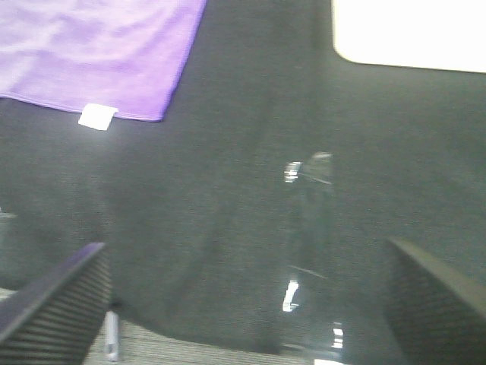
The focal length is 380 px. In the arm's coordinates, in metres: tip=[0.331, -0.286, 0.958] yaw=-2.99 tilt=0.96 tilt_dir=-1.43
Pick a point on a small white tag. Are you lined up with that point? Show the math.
Small white tag: at (97, 115)
Where the gripper would land if it went straight down: (233, 363)
Gap right in the image ≈ -0.150 m
Gap up in the image ≈ 0.244 m
Image right, in the arm's axes = (cos(yaw), sin(yaw)) = (cos(-2.99), sin(-2.99)) = (-0.989, -0.151)
Image up, in the arm's axes = (-sin(yaw), cos(yaw)) = (0.151, -0.989)
Move = gap right × image right + gap up × image up = -0.150 × (-0.989, -0.151) + 0.244 × (0.151, -0.989) = (0.185, -0.219) m
New position = tip + move = (0.331, -0.286) + (0.185, -0.219) = (0.516, -0.505) m
Distance to move = √(0.185² + (-0.219)²) = 0.287 m
Lined up (within 0.02 m)? 0.287 ≥ 0.02, so no
